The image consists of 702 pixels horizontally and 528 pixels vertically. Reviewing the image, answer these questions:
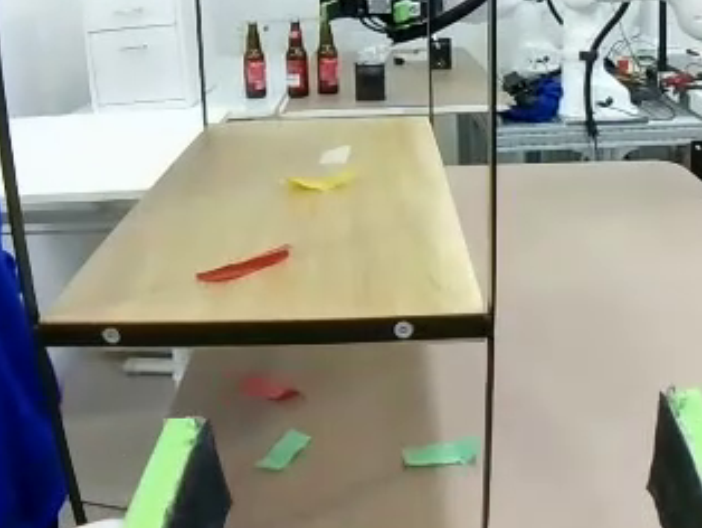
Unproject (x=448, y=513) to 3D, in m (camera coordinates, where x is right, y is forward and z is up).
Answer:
(0.055, 0.458, -0.146)

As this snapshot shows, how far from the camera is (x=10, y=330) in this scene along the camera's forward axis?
23.40 inches

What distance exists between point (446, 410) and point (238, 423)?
14.5cm

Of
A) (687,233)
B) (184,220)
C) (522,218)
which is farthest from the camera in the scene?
(522,218)

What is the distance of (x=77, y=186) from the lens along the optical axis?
114.3cm

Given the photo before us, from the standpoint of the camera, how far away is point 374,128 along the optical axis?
64.6 centimetres

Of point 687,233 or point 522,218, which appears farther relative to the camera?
point 522,218

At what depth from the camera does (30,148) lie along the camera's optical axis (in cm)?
140.1

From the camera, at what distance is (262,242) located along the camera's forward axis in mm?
426

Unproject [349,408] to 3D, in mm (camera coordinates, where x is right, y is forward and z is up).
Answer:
(-1, 567, -102)

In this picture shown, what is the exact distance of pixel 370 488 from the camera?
48.5 centimetres

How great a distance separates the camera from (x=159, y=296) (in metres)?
0.36

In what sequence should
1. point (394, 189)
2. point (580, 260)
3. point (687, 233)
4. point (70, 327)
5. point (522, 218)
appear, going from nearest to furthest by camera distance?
point (70, 327), point (394, 189), point (580, 260), point (687, 233), point (522, 218)

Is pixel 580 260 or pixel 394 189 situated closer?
pixel 394 189

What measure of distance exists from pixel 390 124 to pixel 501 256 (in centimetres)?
22.9

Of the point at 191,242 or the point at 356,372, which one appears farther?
the point at 356,372

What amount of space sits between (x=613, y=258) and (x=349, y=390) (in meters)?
0.35

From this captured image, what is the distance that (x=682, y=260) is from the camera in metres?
0.78

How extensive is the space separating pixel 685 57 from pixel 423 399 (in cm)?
290.3

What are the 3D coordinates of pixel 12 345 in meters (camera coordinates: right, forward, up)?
(-0.265, 0.601, -0.068)

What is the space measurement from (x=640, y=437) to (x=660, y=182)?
60.1 cm

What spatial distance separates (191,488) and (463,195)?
35.28 inches

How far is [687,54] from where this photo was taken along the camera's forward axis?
3.00 meters
